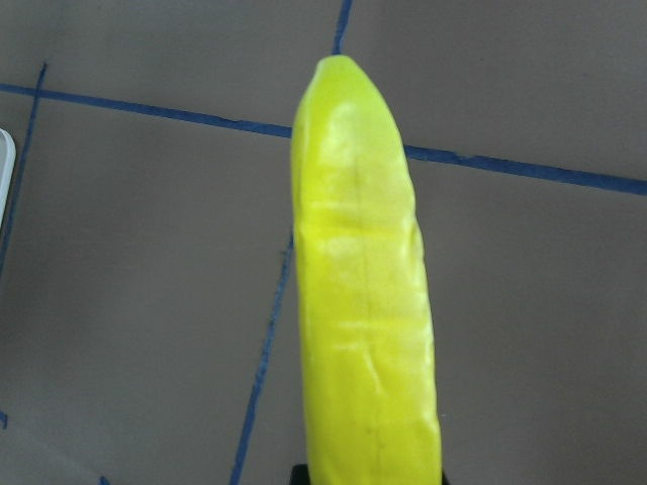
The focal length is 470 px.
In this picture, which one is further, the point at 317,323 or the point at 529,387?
the point at 529,387

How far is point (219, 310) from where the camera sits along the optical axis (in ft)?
1.484

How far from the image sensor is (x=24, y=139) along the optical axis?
1.934 feet

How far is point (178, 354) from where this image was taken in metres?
0.469

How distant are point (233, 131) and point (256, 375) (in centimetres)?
23.5

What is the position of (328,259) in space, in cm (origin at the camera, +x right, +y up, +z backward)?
(0.1, -0.5, -13.0)

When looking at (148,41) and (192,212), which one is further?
(148,41)

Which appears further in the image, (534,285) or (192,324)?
(192,324)

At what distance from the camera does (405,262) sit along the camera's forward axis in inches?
5.14

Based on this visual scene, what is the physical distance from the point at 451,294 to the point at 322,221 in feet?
0.847

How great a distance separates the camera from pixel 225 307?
45.0 centimetres

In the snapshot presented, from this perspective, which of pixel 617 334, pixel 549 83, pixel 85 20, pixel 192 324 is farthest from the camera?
pixel 85 20

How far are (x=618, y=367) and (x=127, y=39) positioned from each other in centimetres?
56.5

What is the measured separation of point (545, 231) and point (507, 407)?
132mm

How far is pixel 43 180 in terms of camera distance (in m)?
0.570

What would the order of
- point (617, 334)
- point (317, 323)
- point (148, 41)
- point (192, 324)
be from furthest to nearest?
point (148, 41)
point (192, 324)
point (617, 334)
point (317, 323)

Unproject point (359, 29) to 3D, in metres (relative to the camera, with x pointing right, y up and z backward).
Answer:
(0.030, 0.186, -0.411)

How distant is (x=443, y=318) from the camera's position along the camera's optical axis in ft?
1.204

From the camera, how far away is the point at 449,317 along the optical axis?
365 millimetres

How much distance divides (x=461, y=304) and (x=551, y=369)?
7.6cm

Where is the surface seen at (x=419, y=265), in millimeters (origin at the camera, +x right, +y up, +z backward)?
(27, -7, -134)

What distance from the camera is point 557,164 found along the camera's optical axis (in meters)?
0.341

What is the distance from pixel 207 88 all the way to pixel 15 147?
304 mm
